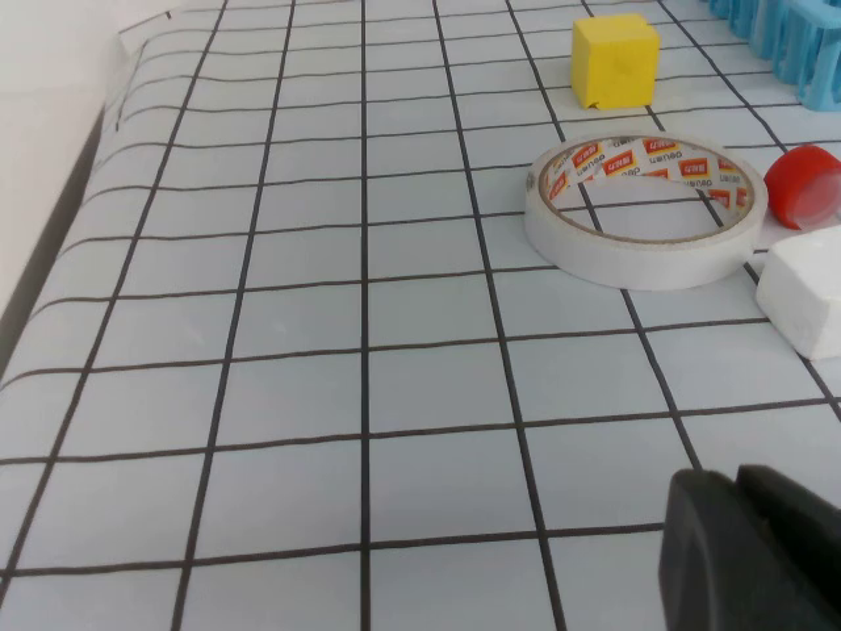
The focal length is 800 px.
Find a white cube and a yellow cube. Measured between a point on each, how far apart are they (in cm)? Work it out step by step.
White cube: pixel (798, 295), depth ~ 26.7 cm
Yellow cube: pixel (614, 46), depth ~ 40.3 cm
Gap across the image ~ 13.3 cm
Depth gap = 40.3 - 26.7 = 13.6 cm
Straight-line distance = sqrt(gap across the image**2 + depth gap**2) = sqrt(13.3**2 + 13.6**2) = 19.0 cm
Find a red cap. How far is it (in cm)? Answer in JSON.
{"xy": [804, 180], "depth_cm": 31.6}
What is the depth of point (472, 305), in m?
0.306
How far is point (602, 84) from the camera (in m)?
0.416
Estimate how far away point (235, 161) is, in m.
0.406
